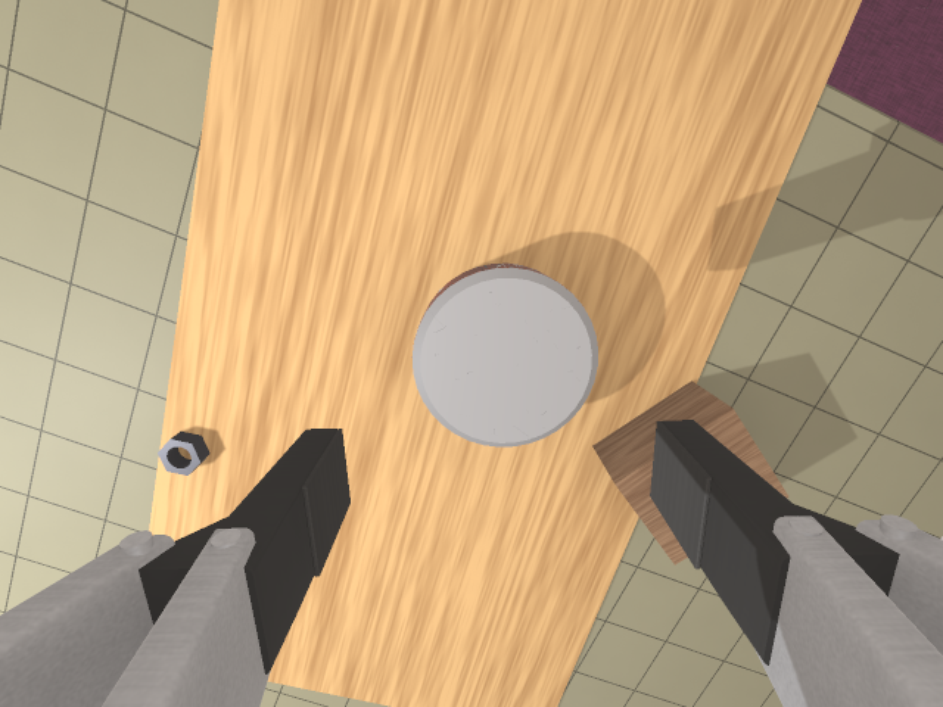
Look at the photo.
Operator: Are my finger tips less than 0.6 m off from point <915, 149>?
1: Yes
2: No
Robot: 1
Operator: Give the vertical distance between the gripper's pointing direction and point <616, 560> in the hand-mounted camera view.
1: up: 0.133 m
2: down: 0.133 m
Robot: 2
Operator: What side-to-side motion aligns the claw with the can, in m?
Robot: Right: 0.007 m
